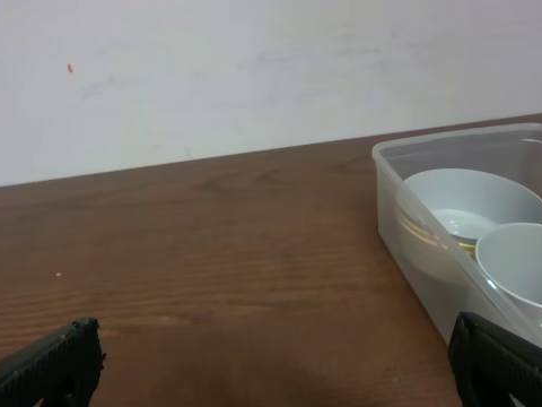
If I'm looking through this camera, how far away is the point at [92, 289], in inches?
Around 14.3 in.

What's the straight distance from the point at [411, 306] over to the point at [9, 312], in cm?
Around 37.1 cm.

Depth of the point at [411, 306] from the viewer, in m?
Around 0.309 m.

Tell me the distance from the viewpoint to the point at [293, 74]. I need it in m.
Around 0.560 m.

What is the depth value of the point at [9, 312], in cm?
Around 34.6 cm.

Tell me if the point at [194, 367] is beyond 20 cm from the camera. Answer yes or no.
Yes.

